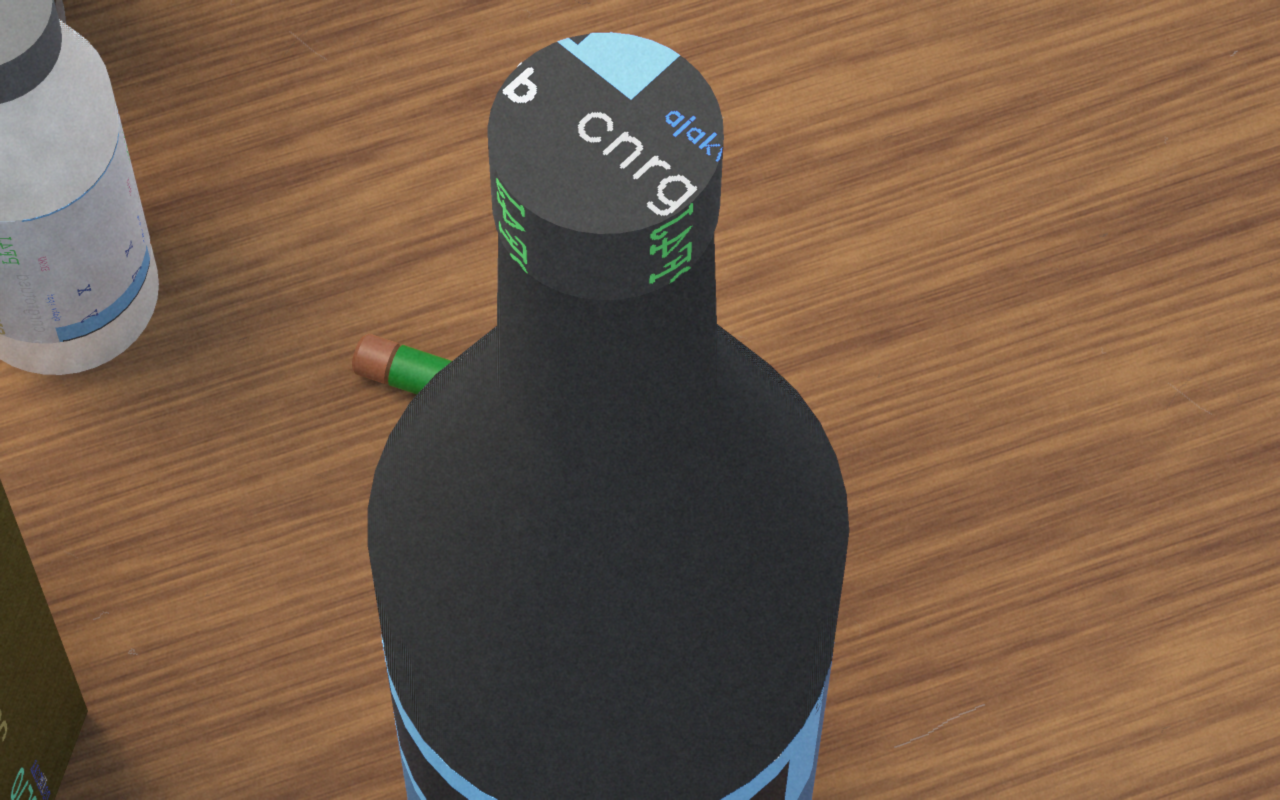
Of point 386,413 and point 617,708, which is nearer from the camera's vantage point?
point 617,708

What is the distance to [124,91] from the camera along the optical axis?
2.555 feet

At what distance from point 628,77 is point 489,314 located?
33.0 cm

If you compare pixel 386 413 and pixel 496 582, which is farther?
pixel 386 413

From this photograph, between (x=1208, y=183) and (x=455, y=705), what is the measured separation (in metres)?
0.32

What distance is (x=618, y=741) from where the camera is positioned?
0.51 m

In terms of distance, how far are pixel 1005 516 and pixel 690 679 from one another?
0.792ft

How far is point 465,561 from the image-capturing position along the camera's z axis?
0.49 metres

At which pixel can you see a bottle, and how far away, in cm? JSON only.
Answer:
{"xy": [607, 480], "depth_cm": 47.2}

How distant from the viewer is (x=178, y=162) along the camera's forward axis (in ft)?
2.53

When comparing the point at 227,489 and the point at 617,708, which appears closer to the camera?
the point at 617,708

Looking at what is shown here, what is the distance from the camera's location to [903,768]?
0.70m

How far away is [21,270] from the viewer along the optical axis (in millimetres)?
702

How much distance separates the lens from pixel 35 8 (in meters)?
0.65

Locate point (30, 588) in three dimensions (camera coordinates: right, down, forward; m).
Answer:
(-0.118, 0.036, 0.642)

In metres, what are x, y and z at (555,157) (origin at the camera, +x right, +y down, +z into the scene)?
(-0.011, -0.031, 0.419)

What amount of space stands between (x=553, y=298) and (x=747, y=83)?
0.35 m

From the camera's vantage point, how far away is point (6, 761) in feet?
2.15
